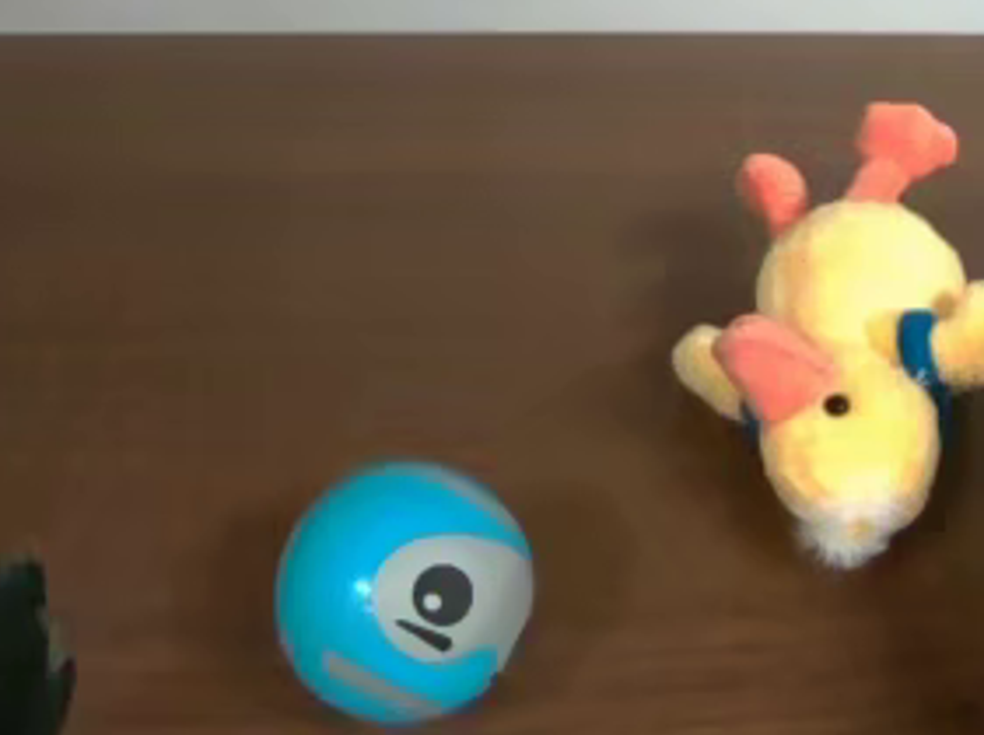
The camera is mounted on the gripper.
camera-to-yellow plush duck at x=877, y=334 distance (mm) ... 327
gripper opening for the blue ball at x=404, y=579 (mm) ... 55
measured depth of the blue ball at x=404, y=579 (mm) ... 240
